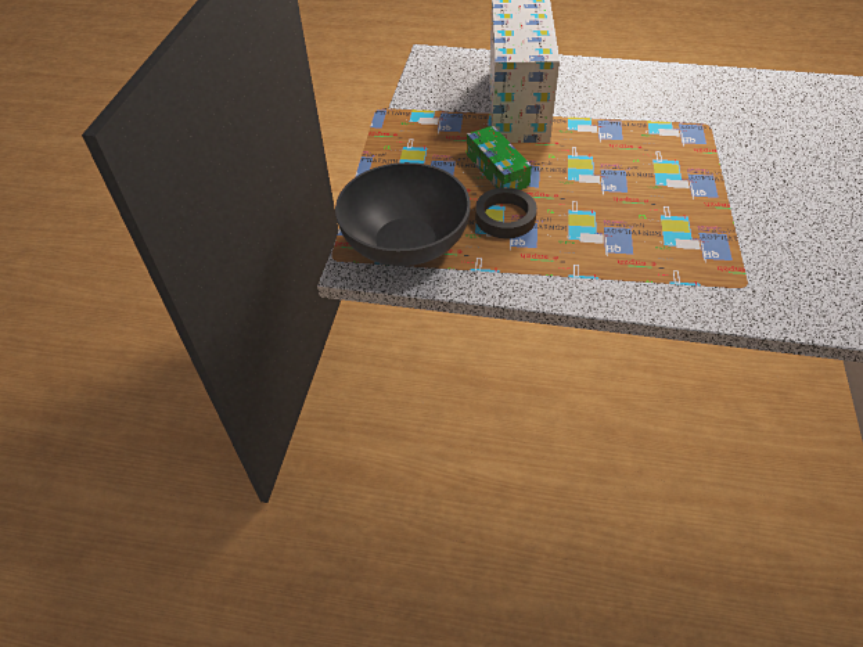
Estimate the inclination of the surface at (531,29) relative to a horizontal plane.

0°

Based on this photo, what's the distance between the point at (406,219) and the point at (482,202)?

133 millimeters

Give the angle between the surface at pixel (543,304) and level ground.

1°

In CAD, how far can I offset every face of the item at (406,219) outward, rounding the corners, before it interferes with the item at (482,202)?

30 millimeters

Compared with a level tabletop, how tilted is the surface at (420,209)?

32°

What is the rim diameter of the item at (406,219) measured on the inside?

206 millimeters

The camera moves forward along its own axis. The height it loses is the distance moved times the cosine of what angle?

40°

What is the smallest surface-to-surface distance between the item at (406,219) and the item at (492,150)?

94 millimeters

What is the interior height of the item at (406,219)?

74 millimeters

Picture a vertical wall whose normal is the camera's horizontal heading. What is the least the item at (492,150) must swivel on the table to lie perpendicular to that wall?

24°

